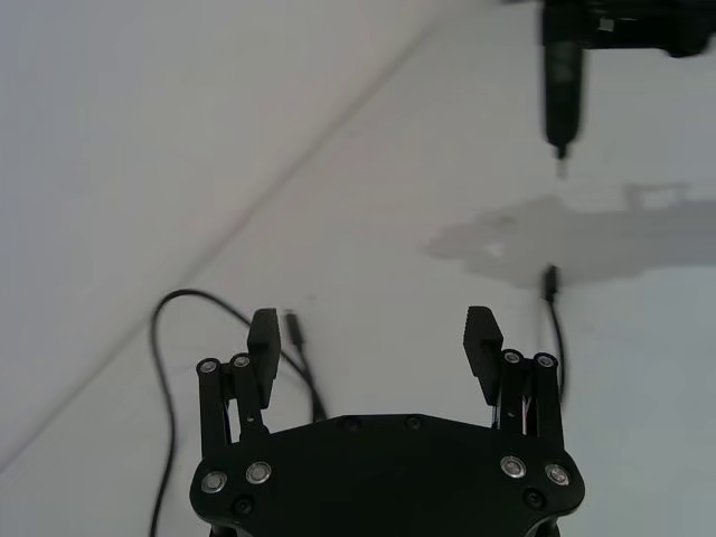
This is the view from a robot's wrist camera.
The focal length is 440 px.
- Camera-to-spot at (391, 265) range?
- about 443 mm
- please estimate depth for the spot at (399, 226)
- about 480 mm
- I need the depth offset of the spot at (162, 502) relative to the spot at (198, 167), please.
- about -157 mm
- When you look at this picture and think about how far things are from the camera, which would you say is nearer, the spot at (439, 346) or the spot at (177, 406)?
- the spot at (439, 346)
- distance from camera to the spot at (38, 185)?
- about 392 mm
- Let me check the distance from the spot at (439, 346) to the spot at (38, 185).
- about 382 mm
